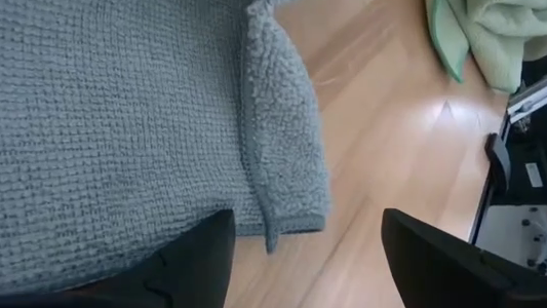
Query: i need the depth for the point at (48,22)
Result: approximately 8.6cm
Query: Is the point at (378,162) or the point at (156,239) the nearer one?
Result: the point at (156,239)
Query: Estimate how far from the lens the point at (310,293) is.
Result: approximately 13.0cm
